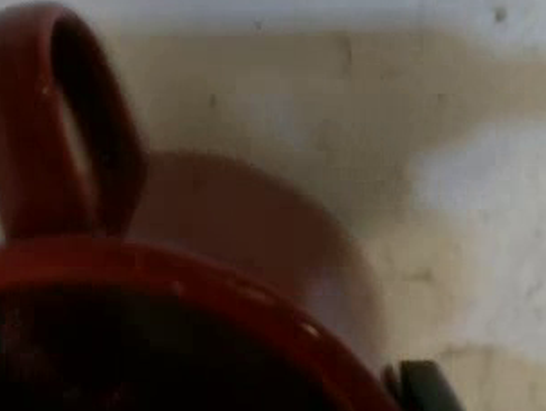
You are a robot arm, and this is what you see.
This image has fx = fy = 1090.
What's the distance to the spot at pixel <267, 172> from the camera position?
about 23.1 cm
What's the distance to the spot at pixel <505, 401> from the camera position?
about 24.2 cm
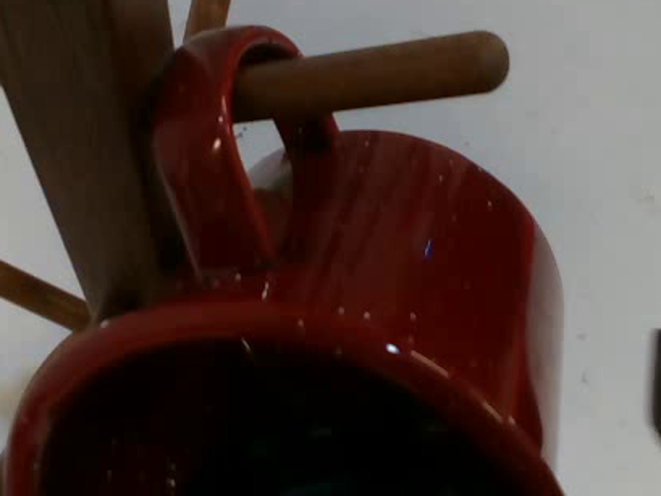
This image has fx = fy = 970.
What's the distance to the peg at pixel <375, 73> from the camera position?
about 14.7 cm
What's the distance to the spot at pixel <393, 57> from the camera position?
about 14.7 cm
